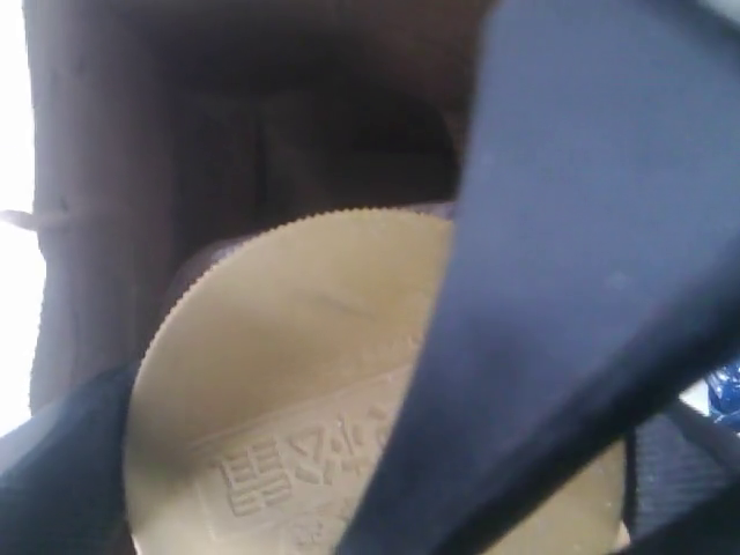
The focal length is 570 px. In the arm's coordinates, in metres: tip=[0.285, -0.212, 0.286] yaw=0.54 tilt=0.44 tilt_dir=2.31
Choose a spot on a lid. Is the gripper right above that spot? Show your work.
Lid: at (289, 348)
Where the gripper would land: (376, 403)
Error right in the image ≈ -0.012 m
Error up in the image ≈ 0.014 m
Image right, in the arm's axes = (cos(yaw), sin(yaw)) = (cos(0.54), sin(0.54)) = (0.858, 0.514)
Image up, in the arm's axes = (-sin(yaw), cos(yaw)) = (-0.514, 0.858)
Move = error right · image right + error up · image up = -0.012 · (0.858, 0.514) + 0.014 · (-0.514, 0.858) = (-0.017, 0.006) m
New position = tip + move = (0.285, -0.212) + (-0.017, 0.006) = (0.268, -0.206) m
Length of the move = √((-0.017)² + 0.006²) = 0.018 m
Lined up (within 0.02 m)? 0.018 < 0.02, so yes
